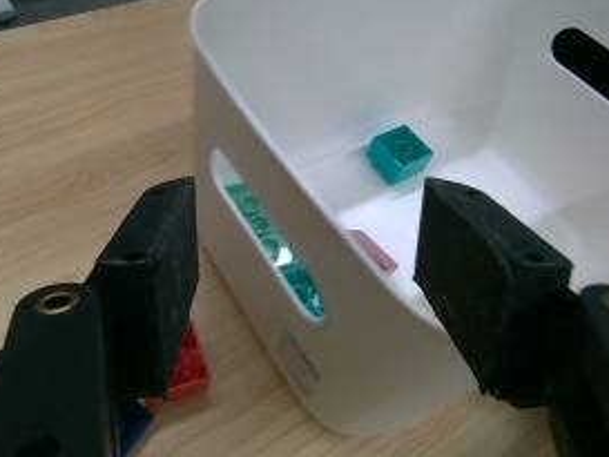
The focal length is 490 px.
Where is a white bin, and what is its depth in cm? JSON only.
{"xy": [360, 45], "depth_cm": 28.7}
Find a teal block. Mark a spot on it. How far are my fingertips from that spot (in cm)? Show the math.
Where the fingertips would meet: pixel (302, 222), depth ≈ 11.4 cm
Teal block: pixel (400, 152), depth ≈ 33.1 cm
Forward = object depth − fingertip depth = 33.1 − 11.4 = 21.7 cm
Right of the fingertips ≈ 8.5 cm
Down from the fingertips ≈ -3.3 cm
Straight-line distance = √(forward² + right² + down²) = √(21.7² + 8.5² + (-3.3)²) = 23.5 cm
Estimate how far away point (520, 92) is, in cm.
34.1
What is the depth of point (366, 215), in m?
0.32
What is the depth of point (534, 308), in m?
0.07
